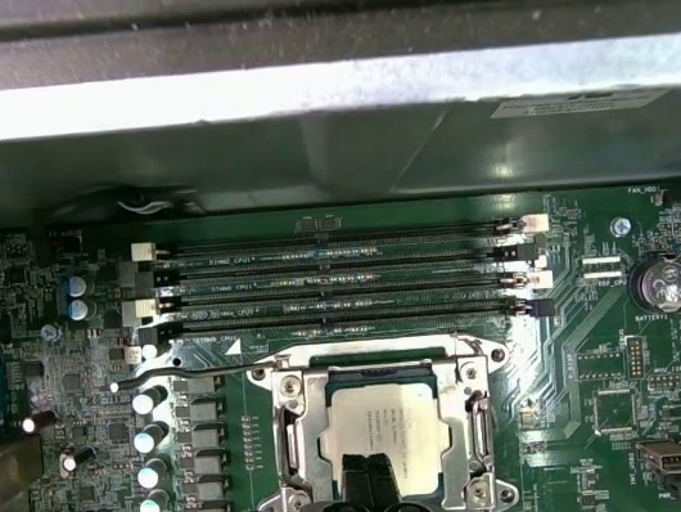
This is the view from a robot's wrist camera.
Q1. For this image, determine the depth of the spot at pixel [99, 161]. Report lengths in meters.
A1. 0.126 meters

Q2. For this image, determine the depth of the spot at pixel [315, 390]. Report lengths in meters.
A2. 0.190 meters

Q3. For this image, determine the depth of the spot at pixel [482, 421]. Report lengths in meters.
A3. 0.193 meters

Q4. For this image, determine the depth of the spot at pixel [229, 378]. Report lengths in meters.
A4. 0.198 meters

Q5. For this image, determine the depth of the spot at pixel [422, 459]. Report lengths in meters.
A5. 0.190 meters

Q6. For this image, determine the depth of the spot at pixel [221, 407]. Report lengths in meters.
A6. 0.197 meters

